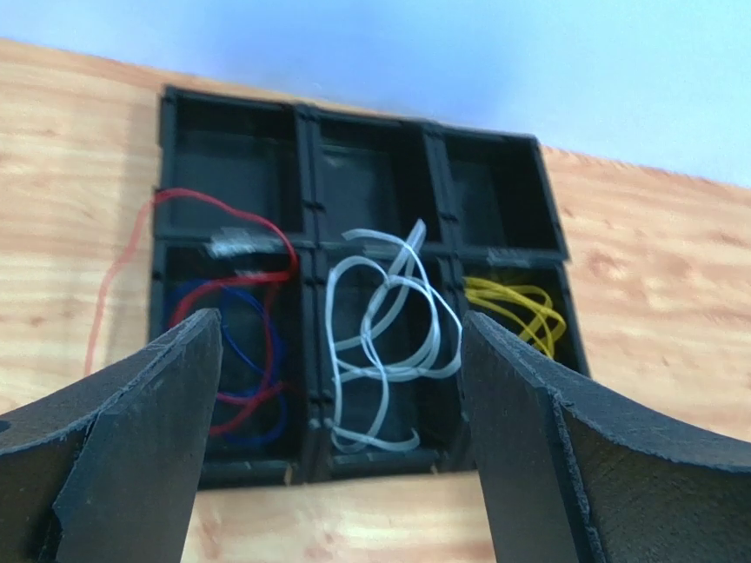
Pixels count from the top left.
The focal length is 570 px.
Measure the sideways offset of the black divided tray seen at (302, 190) from the jaws. No need to be exact. Use a full sentence.
The arm's lateral step to align the jaws with the black divided tray is 34mm to the left.
Is the black divided bin seen at (241, 461) left or right of the gripper, and by how much? No need to be exact. Use a full sentence.
Seen from the wrist camera, the black divided bin seen at (241, 461) is offset from the fingertips by 73mm to the left.
Work out how far the black divided tray is from the camera's viewpoint. No need to be exact. Use a full sentence.
From the lens, the black divided tray is about 457mm away.
How far must the jaws travel forward to reach the level of the black divided bin seen at (241, 461)? No need to be exact. Use a full sentence.
To be level with the black divided bin seen at (241, 461), the gripper must still advance 63mm.
